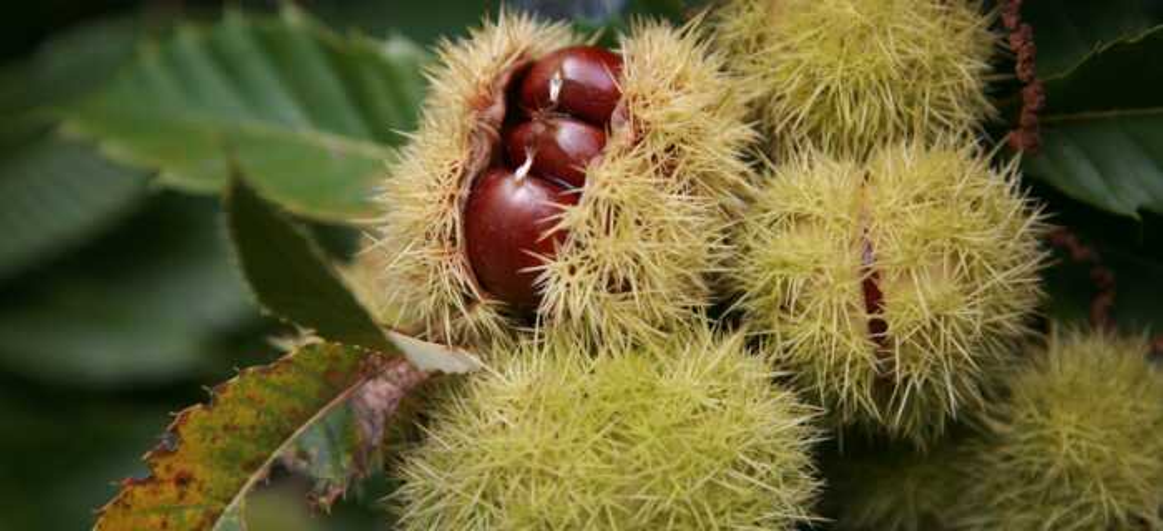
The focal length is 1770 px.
width (the spiky green burr at pixel x=618, y=201):
3 inches
the spiky green burr at pixel x=618, y=201 or the green leaf at pixel x=261, y=110 nearer camera:
the spiky green burr
